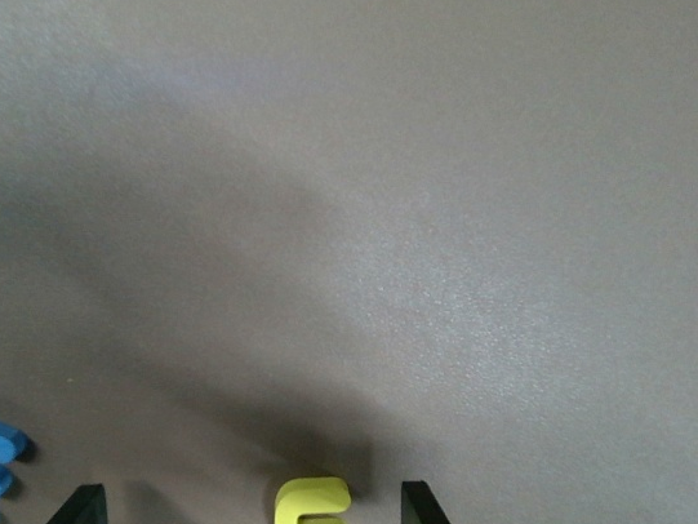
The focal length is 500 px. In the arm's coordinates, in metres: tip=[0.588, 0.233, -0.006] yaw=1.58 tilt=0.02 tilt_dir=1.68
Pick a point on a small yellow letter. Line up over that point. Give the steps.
Small yellow letter: at (289, 519)
Where the gripper would land: (254, 489)
Gap right in the image ≈ 0.011 m
Gap up in the image ≈ -0.006 m
Image right, in the arm's axes = (cos(yaw), sin(yaw)) = (cos(1.58), sin(1.58)) = (-0.009, 1.000)
Image up, in the arm's axes = (-sin(yaw), cos(yaw)) = (-1.000, -0.009)
Move = gap right × image right + gap up × image up = 0.011 × (-0.009, 1.000) + (-0.006) × (-1.000, -0.009) = (0.006, 0.011) m
New position = tip + move = (0.588, 0.233) + (0.006, 0.011) = (0.594, 0.244) m
Distance to move = √(0.006² + 0.011²) = 0.013 m
Already lined up (within 0.02 m)? 0.013 < 0.02, so yes
